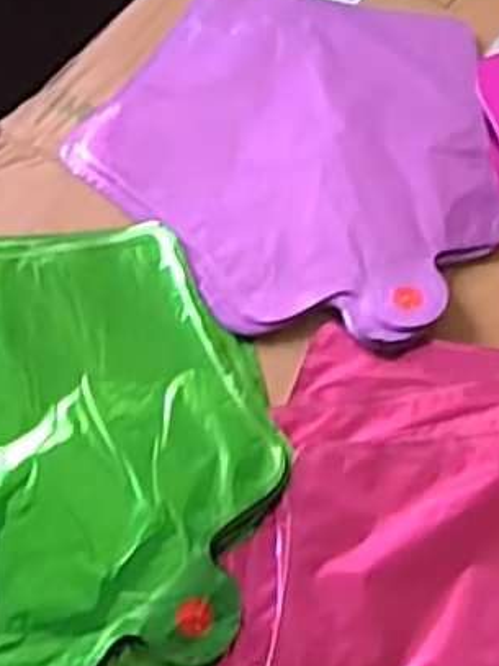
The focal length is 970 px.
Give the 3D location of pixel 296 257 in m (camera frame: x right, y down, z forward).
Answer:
(0.026, -0.040, 0.518)

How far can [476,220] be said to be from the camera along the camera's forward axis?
53.6 centimetres

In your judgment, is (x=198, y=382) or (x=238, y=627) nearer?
(x=238, y=627)

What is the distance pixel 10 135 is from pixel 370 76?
216 millimetres

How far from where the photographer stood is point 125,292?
0.513 metres

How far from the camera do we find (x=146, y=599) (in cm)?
43.5

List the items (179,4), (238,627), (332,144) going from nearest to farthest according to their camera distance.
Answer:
1. (238,627)
2. (332,144)
3. (179,4)

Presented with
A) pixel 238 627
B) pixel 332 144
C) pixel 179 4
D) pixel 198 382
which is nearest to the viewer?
pixel 238 627

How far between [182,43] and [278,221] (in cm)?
15.4

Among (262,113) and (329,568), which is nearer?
(329,568)

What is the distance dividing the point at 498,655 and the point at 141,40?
0.418 metres

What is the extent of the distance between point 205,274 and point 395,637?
21.0 cm

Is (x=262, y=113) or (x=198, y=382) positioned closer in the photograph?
(x=198, y=382)

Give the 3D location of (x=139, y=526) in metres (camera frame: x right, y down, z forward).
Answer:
(-0.050, 0.090, 0.449)

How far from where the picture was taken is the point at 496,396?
1.588 feet

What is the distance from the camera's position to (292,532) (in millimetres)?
450

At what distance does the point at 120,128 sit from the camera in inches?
22.81

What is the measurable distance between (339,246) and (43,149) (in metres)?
0.184

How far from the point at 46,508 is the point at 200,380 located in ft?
0.313

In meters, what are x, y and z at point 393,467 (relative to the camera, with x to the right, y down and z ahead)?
(0.070, 0.065, 0.464)

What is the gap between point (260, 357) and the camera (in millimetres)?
498

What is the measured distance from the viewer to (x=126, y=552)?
0.444m

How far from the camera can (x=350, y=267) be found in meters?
0.511
